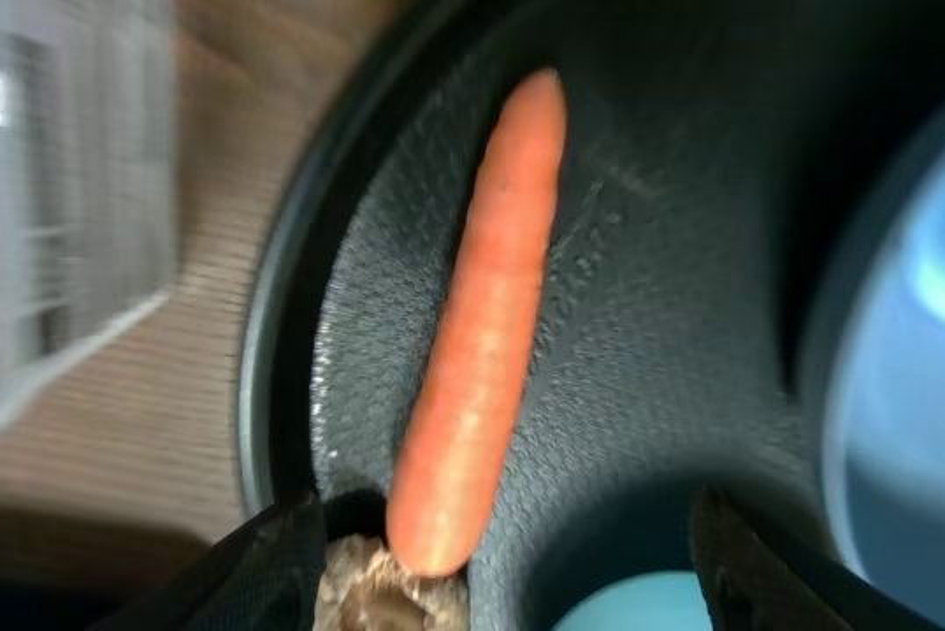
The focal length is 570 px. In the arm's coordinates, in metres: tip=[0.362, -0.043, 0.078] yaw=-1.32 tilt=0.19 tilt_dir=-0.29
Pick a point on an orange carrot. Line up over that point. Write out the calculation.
Orange carrot: at (464, 413)
Spot straight below the gripper: (484, 378)
Offset right in the picture ≈ -0.006 m
Offset up in the picture ≈ -0.010 m
Picture right, in the arm's axes = (cos(yaw), sin(yaw)) = (cos(-1.32), sin(-1.32)) = (0.248, -0.969)
Picture up, in the arm's axes = (-sin(yaw), cos(yaw)) = (0.969, 0.248)
Move = offset right × picture right + offset up × picture up = -0.006 × (0.248, -0.969) + (-0.010) × (0.969, 0.248) = (-0.011, 0.003) m
New position = tip + move = (0.362, -0.043) + (-0.011, 0.003) = (0.351, -0.040) m
Length of the move = √((-0.011)² + 0.003²) = 0.011 m
Lined up already (within 0.02 m)? 0.011 < 0.02, so yes
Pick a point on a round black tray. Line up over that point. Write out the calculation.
Round black tray: at (749, 101)
Spot straight below the gripper: (484, 378)
Offset right in the picture ≈ 0.075 m
Offset up in the picture ≈ 0.072 m
Picture right, in the arm's axes = (cos(yaw), sin(yaw)) = (cos(-1.32), sin(-1.32)) = (0.248, -0.969)
Picture up, in the arm's axes = (-sin(yaw), cos(yaw)) = (0.969, 0.248)
Move = offset right × picture right + offset up × picture up = 0.075 × (0.248, -0.969) + 0.072 × (0.969, 0.248) = (0.088, -0.055) m
New position = tip + move = (0.362, -0.043) + (0.088, -0.055) = (0.450, -0.098) m
Length of the move = √(0.088² + (-0.055)²) = 0.104 m
Lined up already (within 0.02 m)? 0.104 ≥ 0.02, so no
